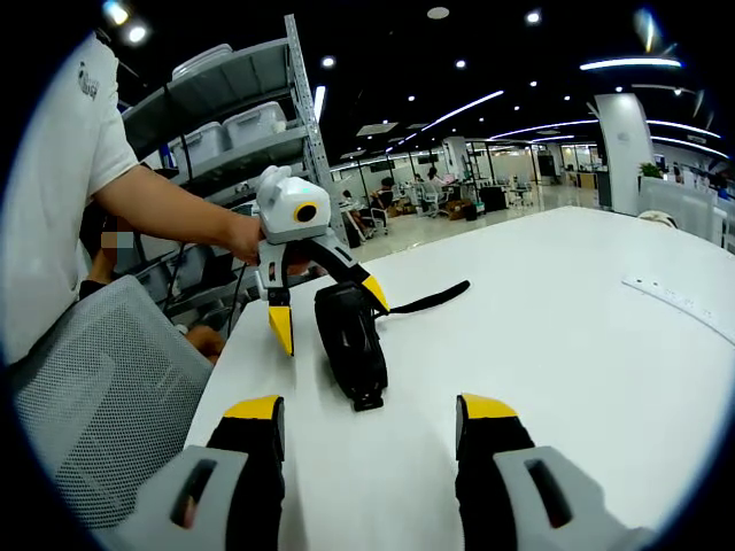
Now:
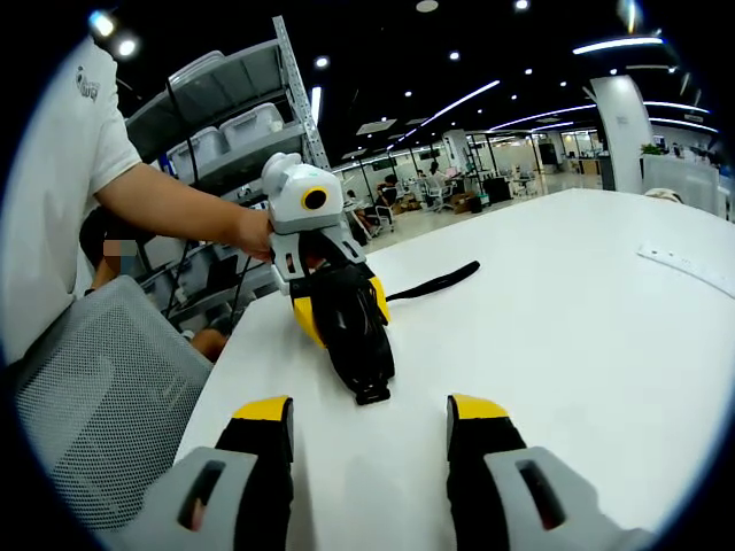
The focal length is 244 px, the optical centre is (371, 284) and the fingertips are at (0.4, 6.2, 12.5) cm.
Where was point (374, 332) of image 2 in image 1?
[372, 349]
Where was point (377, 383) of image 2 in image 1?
[373, 393]
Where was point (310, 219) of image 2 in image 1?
[300, 230]
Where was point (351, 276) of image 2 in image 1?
[355, 299]
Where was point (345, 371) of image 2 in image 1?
[343, 379]
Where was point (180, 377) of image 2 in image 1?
[182, 377]
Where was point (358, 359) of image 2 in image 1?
[356, 369]
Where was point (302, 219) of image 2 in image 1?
[293, 231]
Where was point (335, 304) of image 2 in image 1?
[339, 323]
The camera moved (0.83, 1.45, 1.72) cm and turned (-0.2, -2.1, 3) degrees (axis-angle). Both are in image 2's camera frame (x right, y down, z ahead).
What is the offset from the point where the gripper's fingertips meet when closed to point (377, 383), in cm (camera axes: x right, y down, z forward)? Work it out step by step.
In image 1: (373, 393)
Lens distortion: small
Without the rotation = (373, 393) rotated by (0.2, 2.1, -3) degrees = (388, 392)
Disparity in x = 388 - 377 = 11 px
Pixels from centre = 388 - 371 = 17 px
Depth = (focal length * move right - pixels from centre * move ahead) / disparity = (244 * 0.83 - 17 * 1.72) / 11 = (202.52 - 29.24) / 11 = 173.28 / 11 = 15.8 cm
Right of the camera ~ 0.4 cm
Down from the camera ~ 6.8 cm
From the fingertips = (right, down, depth) - fingertips = (0.4, 6.8, 15.8) - (0.4, 6.2, 12.5) = (0.0, 0.6, 3.3) cm
Would closing now pinch that exact spot? no
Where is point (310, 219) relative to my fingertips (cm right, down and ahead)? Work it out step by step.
In image 1: (300, 230)
Lens distortion: too large to triangulate
Depth by eye ~ 23.6 cm
Right of the camera ~ -6.1 cm
Down from the camera ~ -6.5 cm
From the fingertips = (right, down, depth) - fingertips = (-6.1, -6.5, 23.6) - (0.4, 6.2, 12.5) = (-6.5, -12.7, 11.1) cm
Would closing now pinch that exact spot? no
